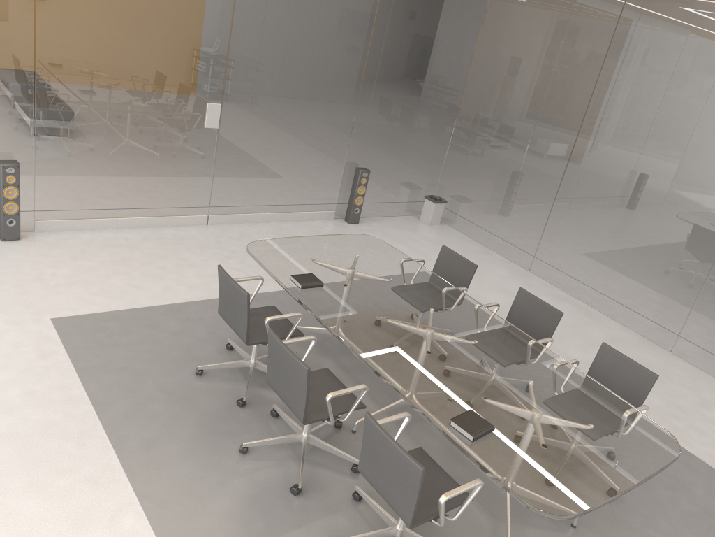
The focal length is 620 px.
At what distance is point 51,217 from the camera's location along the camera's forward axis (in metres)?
5.77

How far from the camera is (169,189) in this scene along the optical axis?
6.34 m

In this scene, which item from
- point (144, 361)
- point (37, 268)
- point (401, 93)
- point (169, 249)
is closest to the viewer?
point (144, 361)

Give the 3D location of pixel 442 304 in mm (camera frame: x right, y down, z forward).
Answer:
(612, 259, 4467)

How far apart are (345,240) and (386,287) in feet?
2.80

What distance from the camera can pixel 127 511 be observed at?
3.14 m

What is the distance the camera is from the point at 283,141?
6895 millimetres

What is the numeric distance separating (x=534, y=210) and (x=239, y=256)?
11.8 feet

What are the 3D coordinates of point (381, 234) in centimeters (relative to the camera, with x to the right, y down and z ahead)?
(30, -42, 770)

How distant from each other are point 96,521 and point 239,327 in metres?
1.39

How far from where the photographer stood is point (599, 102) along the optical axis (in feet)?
22.0

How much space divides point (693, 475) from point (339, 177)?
4.85 metres

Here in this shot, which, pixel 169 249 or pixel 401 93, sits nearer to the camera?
pixel 169 249

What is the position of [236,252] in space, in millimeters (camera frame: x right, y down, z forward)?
(-1230, -159, 6285)

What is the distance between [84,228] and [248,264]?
1607mm

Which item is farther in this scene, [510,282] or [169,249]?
[510,282]

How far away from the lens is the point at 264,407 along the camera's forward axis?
4.12 meters

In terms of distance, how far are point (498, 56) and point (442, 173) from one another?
171cm

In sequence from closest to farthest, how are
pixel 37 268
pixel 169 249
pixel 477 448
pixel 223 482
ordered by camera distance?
pixel 477 448 < pixel 223 482 < pixel 37 268 < pixel 169 249

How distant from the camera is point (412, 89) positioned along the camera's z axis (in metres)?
7.67

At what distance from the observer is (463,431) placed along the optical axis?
311 cm

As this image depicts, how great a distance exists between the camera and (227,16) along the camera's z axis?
591cm

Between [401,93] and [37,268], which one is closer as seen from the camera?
[37,268]
